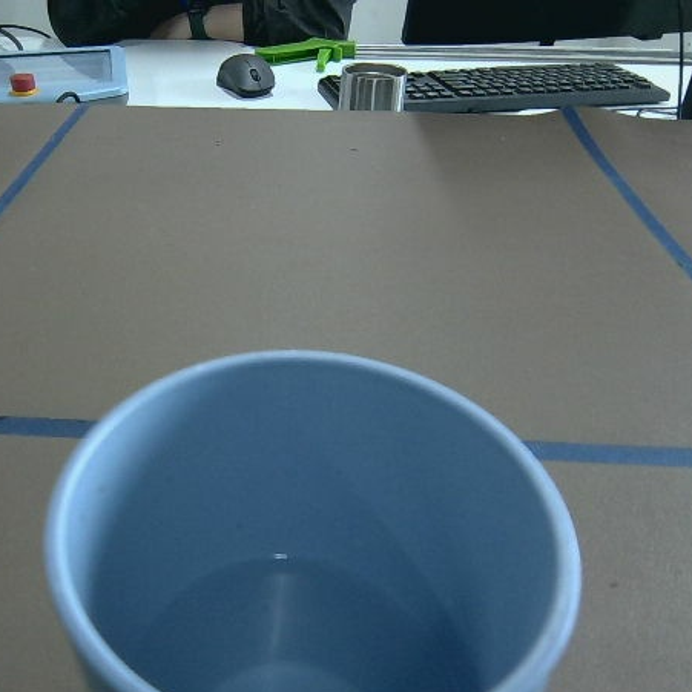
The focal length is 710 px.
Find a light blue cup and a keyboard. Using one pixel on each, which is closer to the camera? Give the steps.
Light blue cup: at (295, 533), depth ≈ 16.0 cm
Keyboard: at (591, 83), depth ≈ 94.1 cm
Compare the depths: 16.0 < 94.1
Answer: light blue cup
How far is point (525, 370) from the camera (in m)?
0.312
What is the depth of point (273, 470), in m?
0.148
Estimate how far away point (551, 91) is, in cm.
91.0
